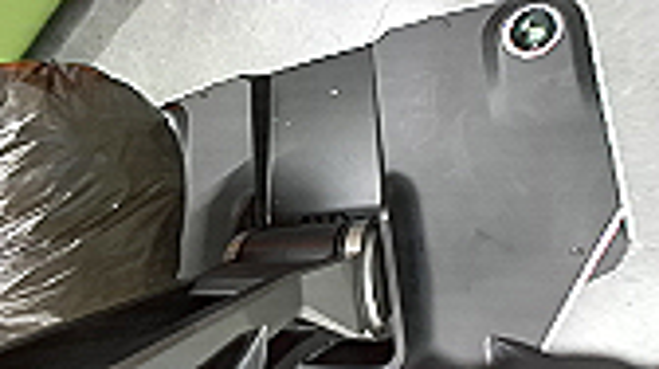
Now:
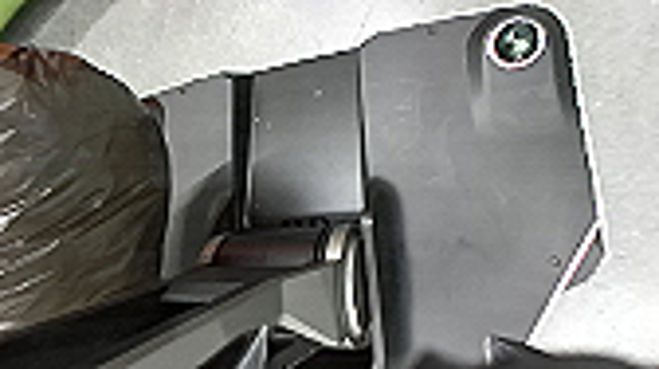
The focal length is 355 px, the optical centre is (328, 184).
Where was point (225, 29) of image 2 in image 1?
[245, 28]
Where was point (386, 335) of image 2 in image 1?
[406, 328]
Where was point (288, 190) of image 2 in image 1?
[308, 187]
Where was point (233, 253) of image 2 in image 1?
[256, 249]
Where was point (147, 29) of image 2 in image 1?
[170, 30]
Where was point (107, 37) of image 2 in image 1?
[133, 40]
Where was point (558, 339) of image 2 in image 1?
[584, 332]
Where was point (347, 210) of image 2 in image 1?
[365, 205]
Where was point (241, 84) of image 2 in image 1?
[259, 85]
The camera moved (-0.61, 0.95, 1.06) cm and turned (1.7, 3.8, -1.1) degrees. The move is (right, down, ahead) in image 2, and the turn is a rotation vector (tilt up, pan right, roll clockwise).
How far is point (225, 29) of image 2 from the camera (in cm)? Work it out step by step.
In image 1: (245, 28)
Lens distortion: small
With the camera's turn undone = (245, 28) rotated by (-1.7, -3.8, 1.1) degrees = (224, 36)
Shift in y = 36 - 29 = 7 px, too small to triangulate
Estimated depth ≈ 86.0 cm
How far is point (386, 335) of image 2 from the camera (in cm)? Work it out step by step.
In image 1: (406, 328)
Lens distortion: small
With the camera's turn undone = (406, 328) rotated by (-1.7, -3.8, 1.1) degrees = (380, 340)
Shift in x = 380 - 386 = -6 px, too small to triangulate
Estimated depth ≈ 37.3 cm
